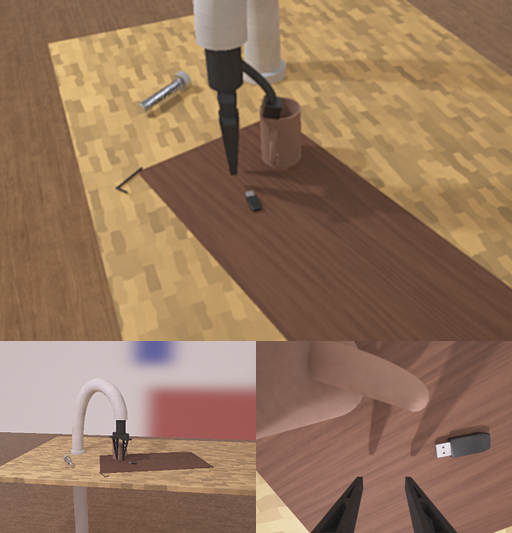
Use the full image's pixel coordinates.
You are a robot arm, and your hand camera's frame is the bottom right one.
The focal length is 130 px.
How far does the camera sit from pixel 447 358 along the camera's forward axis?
10.3 centimetres

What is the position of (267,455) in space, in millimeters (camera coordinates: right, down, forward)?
(-110, 17, 127)

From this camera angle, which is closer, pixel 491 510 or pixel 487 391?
pixel 487 391

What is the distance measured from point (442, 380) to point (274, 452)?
0.533 feet

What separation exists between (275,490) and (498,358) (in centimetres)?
23.2

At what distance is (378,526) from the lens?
14.4 centimetres

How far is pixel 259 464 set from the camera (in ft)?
0.42

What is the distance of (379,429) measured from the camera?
11.8cm

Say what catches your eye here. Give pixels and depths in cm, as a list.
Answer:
- mug [314, 399]: 4.3 cm
- plug [464, 444]: 11.2 cm

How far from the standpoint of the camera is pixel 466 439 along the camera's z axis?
11.1 centimetres

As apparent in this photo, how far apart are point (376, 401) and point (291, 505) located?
5.49 inches

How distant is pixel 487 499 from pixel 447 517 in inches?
1.69

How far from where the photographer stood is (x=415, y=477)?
0.421 feet

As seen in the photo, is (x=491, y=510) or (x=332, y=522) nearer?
(x=332, y=522)

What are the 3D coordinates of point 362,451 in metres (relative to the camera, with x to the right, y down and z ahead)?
(-0.020, 0.013, 0.123)

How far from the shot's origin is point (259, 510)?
0.473ft

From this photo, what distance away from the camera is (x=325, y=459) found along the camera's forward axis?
0.13 meters
